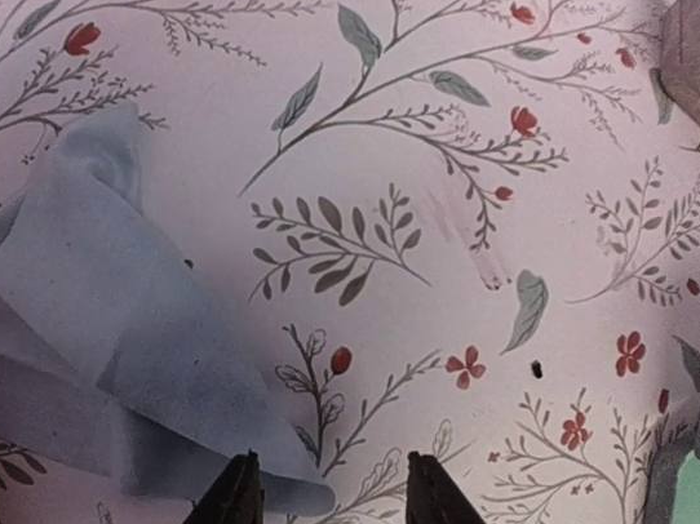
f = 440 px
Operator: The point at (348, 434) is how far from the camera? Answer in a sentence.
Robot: Seen from the camera, the point at (348, 434) lies at a depth of 12.1 centimeters.
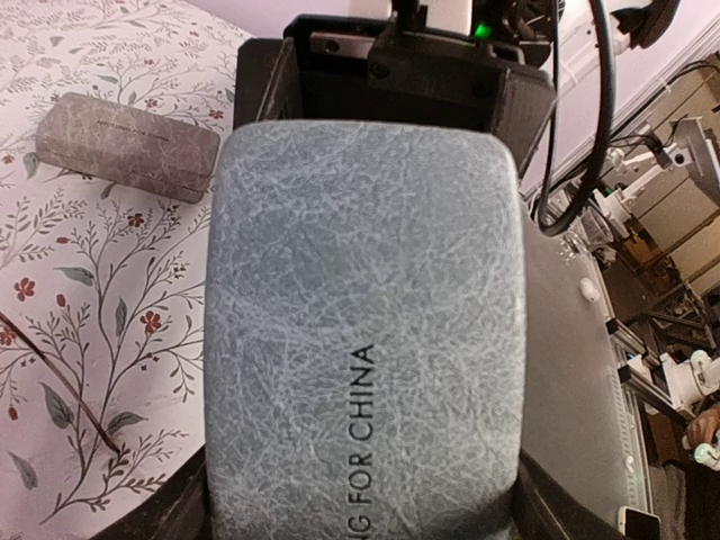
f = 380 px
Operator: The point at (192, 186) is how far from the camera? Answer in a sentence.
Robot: Seen from the camera, the point at (192, 186) lies at a depth of 29.0 centimeters.
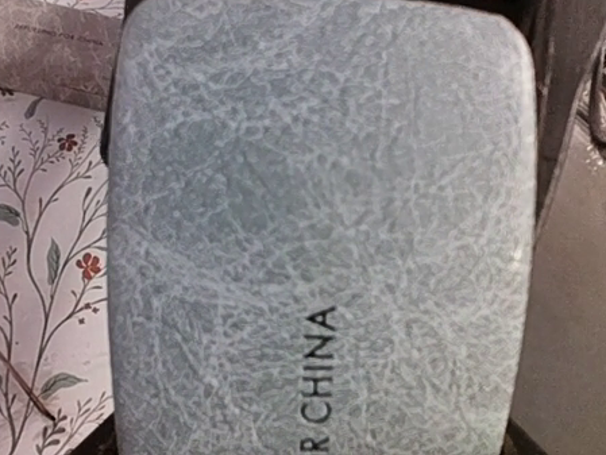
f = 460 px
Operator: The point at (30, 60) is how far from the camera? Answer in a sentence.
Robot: Seen from the camera, the point at (30, 60) lies at a depth of 24.9 centimeters.
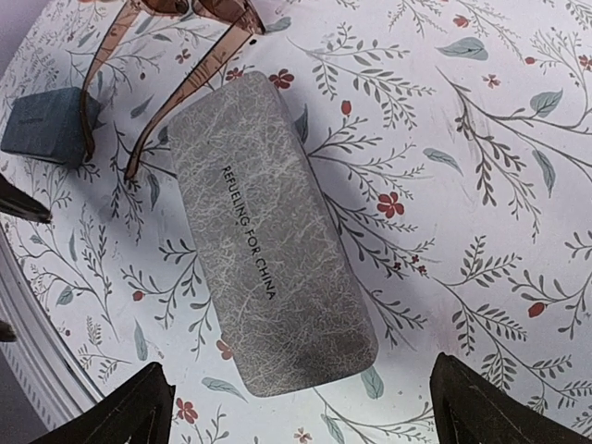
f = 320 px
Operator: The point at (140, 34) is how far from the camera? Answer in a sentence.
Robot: Seen from the camera, the point at (140, 34) lies at a depth of 23.8 centimeters.
